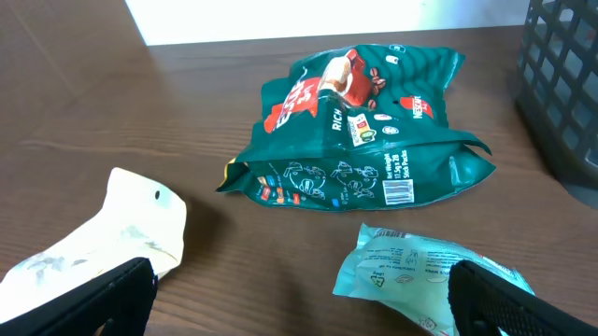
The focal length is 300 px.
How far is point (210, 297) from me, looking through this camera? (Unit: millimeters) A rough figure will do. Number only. 240
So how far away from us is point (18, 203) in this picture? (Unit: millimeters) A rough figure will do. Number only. 355
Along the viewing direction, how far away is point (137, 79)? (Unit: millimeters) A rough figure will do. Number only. 558
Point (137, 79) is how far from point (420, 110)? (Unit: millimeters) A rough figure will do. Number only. 506
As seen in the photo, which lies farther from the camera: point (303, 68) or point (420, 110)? point (303, 68)
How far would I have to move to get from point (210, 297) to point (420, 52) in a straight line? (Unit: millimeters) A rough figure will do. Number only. 314
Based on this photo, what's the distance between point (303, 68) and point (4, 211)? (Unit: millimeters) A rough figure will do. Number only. 385
